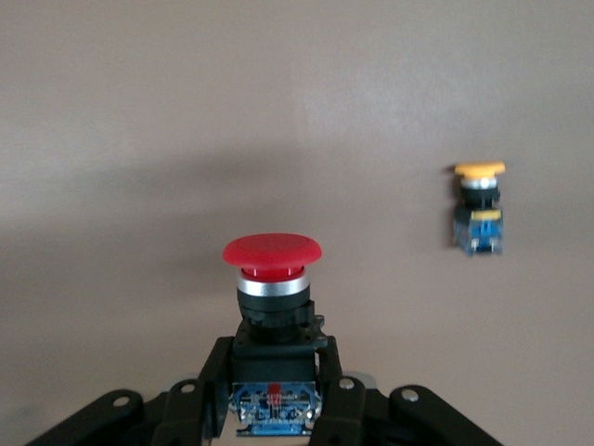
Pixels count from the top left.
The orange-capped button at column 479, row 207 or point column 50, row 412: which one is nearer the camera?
orange-capped button at column 479, row 207

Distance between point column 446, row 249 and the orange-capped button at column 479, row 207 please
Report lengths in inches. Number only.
2.2

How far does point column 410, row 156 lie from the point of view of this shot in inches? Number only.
12.7

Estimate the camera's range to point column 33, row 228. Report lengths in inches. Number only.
14.0

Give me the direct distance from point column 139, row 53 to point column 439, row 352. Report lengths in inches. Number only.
15.9

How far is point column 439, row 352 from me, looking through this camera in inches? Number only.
14.5

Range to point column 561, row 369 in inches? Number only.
14.4

